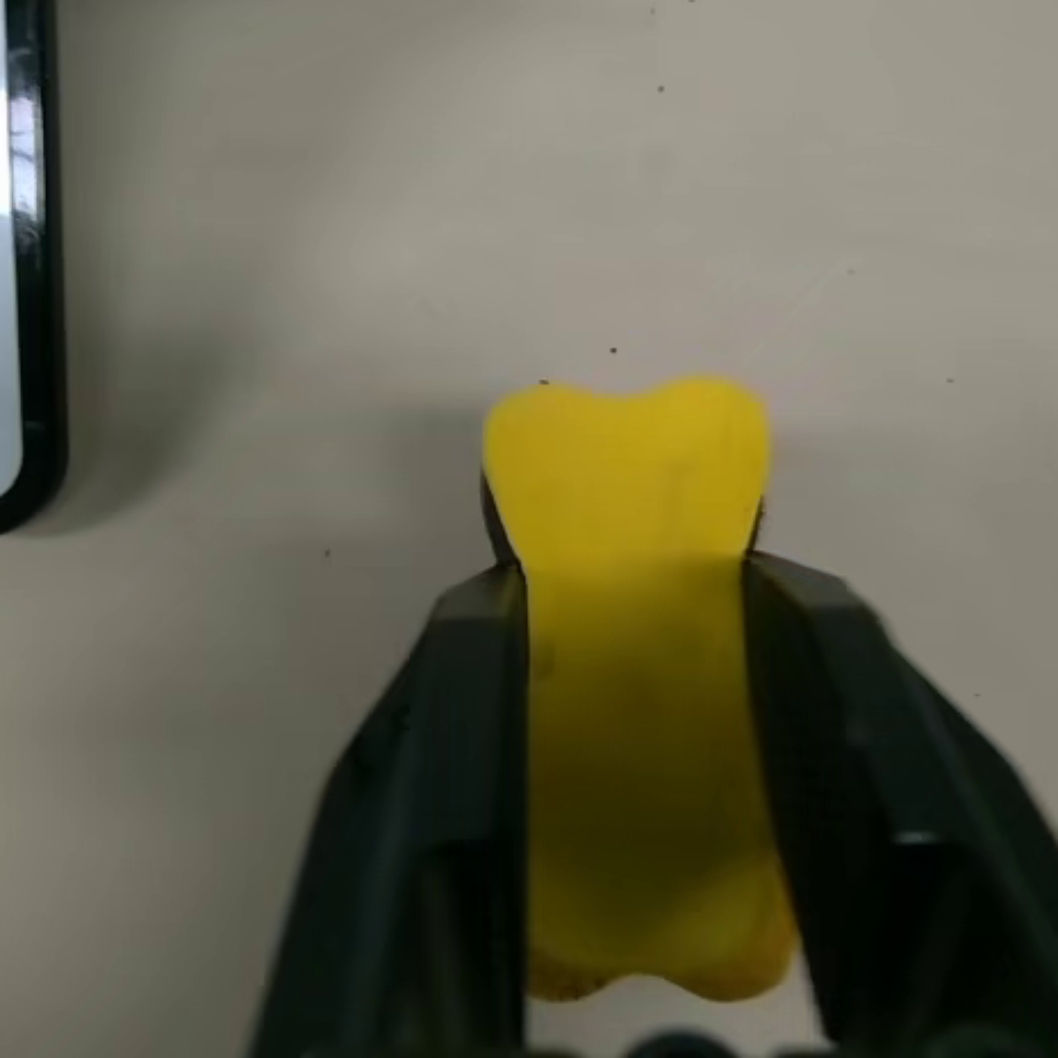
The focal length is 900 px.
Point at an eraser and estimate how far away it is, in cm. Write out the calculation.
Position in the image: (633, 629)
Endpoints: (623, 394), (655, 974)
Size in the image = √((655 - 623)² + (974 - 394)²) = 581 px
Real size ≈ 6.2 cm
Depth = focal length · real size / size in the image = 900 · 6.2 / 581 = 9.6 cm
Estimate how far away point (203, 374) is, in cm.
13.0
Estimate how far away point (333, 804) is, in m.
0.064
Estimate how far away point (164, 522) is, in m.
0.127
